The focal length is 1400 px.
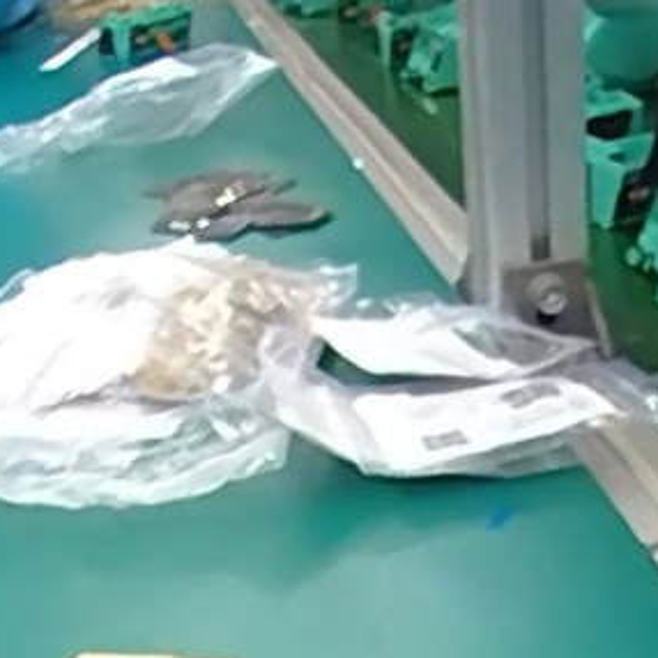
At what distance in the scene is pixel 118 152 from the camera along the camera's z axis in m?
0.98

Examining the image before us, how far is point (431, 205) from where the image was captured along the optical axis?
786mm

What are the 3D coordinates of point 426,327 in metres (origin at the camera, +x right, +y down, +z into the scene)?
(0.040, -0.001, 0.587)

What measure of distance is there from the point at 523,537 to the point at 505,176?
17.4cm

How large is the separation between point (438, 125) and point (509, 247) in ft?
1.68

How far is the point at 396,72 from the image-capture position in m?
1.14

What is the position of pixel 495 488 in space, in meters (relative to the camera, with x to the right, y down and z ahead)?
(0.056, 0.054, 0.476)

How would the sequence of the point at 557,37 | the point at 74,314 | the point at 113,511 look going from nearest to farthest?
the point at 113,511, the point at 557,37, the point at 74,314

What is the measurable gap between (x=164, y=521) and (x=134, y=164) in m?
0.54

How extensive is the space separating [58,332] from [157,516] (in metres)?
0.17

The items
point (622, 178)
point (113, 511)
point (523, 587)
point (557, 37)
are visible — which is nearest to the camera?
point (523, 587)

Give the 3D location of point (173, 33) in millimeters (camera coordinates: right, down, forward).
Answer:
(-144, -274, 1284)

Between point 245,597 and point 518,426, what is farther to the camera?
point 518,426

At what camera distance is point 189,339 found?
576mm

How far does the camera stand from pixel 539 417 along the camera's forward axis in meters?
0.50

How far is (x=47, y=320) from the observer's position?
622 millimetres

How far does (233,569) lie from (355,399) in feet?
0.31

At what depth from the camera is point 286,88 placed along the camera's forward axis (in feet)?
3.58

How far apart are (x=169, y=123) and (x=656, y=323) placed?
0.46 metres

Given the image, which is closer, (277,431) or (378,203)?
(277,431)

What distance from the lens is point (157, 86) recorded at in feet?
3.29

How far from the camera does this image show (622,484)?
48.2cm

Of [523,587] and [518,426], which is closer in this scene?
[523,587]
